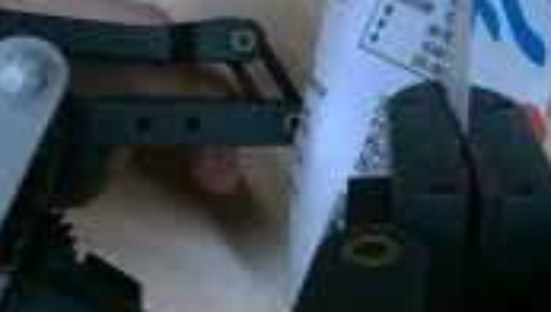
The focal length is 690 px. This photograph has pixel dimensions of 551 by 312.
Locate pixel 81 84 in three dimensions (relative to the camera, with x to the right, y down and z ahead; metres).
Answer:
(-0.041, -0.016, 0.159)

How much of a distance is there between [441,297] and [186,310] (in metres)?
0.197

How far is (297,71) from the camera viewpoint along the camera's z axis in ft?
0.834

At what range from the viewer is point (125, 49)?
151 millimetres

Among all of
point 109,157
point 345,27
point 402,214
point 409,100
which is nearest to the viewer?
point 402,214

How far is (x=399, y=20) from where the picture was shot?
12.5 centimetres

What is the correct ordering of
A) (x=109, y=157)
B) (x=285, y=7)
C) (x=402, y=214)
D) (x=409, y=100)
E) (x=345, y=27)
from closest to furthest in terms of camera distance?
(x=402, y=214), (x=409, y=100), (x=345, y=27), (x=109, y=157), (x=285, y=7)

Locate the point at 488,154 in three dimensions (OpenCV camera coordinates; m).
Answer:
(0.027, 0.000, 0.085)

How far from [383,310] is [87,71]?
0.111 metres

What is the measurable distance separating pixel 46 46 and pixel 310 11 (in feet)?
0.535

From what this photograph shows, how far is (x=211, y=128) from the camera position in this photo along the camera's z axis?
0.511 ft

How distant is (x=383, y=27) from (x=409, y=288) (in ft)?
0.233

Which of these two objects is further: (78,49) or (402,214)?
(78,49)

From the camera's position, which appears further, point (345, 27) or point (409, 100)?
point (345, 27)

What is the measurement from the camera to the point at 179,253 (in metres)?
0.265

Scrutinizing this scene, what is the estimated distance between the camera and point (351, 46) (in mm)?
130

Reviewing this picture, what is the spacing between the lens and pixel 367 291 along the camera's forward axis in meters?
0.067

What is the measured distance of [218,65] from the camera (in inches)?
6.67

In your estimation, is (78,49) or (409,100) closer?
(409,100)

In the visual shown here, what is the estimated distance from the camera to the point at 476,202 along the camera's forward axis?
0.081 meters

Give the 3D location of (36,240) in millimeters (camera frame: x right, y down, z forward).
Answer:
(-49, 18, 157)

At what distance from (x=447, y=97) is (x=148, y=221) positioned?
174 mm

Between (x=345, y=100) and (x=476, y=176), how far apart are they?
5.1 centimetres
